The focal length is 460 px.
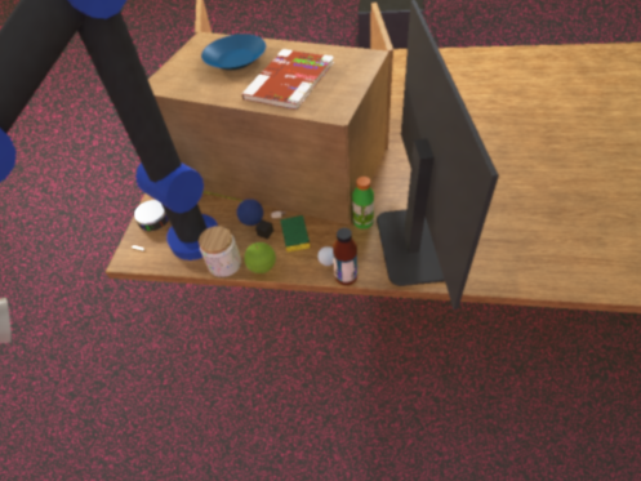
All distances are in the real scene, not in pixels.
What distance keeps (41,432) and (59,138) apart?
1701 mm

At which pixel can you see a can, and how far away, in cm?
[151, 215], 114.4 cm

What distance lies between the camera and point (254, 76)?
1.05 meters

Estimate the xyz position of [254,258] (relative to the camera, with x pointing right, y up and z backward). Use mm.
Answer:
(-146, -40, -996)

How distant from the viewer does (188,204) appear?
975 mm

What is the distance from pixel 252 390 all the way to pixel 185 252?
2.098 feet

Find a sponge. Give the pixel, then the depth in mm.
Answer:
[294,234], 1080 mm

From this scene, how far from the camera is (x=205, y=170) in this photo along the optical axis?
116.9 cm

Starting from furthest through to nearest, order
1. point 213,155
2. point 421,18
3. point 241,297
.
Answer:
point 241,297 → point 213,155 → point 421,18

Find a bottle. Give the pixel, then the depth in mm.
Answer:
(345, 257), 928 mm

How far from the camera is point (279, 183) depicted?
1101 mm

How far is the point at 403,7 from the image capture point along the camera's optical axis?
96.29 inches

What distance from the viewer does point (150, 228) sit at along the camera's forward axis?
1145 millimetres

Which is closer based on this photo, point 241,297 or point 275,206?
point 275,206

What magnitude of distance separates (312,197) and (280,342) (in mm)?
691

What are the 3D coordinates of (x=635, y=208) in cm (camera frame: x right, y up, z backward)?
(72.4, 7.3, -108.7)

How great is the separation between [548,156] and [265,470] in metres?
1.18

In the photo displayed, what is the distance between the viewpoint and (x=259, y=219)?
111.7cm

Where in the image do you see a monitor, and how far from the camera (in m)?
(436, 176), 0.834 m

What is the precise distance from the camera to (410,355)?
1527 millimetres

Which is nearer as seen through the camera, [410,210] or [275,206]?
[410,210]
